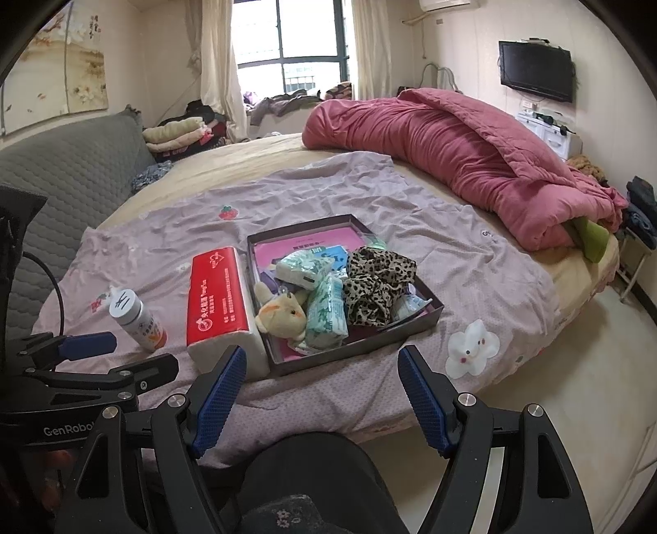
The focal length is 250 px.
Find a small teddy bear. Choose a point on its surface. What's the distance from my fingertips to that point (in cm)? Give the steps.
Where the fingertips would meet: at (326, 351), depth ≈ 12.9 cm
Small teddy bear: at (281, 318), depth ≈ 28.2 cm
Ahead = object depth − fingertip depth = 28.2 − 12.9 = 15.3 cm
Right of the fingertips ≈ -4.9 cm
Down from the fingertips ≈ 0.5 cm
Straight-line distance = √(ahead² + right² + down²) = √(15.3² + (-4.9)² + 0.5²) = 16.1 cm
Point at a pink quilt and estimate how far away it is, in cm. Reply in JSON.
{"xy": [471, 145], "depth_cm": 56.0}
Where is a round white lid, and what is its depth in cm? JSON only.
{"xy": [126, 304], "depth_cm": 26.5}
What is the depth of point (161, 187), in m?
1.030
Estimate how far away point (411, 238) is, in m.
0.483
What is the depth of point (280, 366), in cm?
26.3
